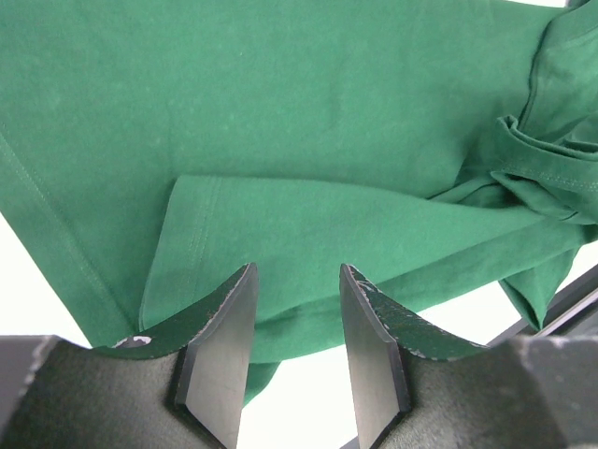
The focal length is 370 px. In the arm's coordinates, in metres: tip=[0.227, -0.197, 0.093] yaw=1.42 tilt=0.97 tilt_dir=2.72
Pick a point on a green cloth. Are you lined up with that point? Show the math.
Green cloth: pixel (188, 140)
Spot straight below the gripper: (264, 265)
Error right in the picture: about -0.037 m
Error up in the picture: about 0.071 m
Picture right, in the arm's axes = (cos(yaw), sin(yaw)) = (cos(1.42), sin(1.42)) = (0.150, 0.989)
Picture up, in the arm's axes = (-sin(yaw), cos(yaw)) = (-0.989, 0.150)
Move = error right * picture right + error up * picture up = -0.037 * (0.150, 0.989) + 0.071 * (-0.989, 0.150) = (-0.076, -0.026) m
Target = tip + move = (0.227, -0.197) + (-0.076, -0.026) = (0.151, -0.223) m
Length of the move = sqrt((-0.076)^2 + (-0.026)^2) = 0.080 m
Lined up (within 0.02 m)? 0.080 >= 0.02, so no
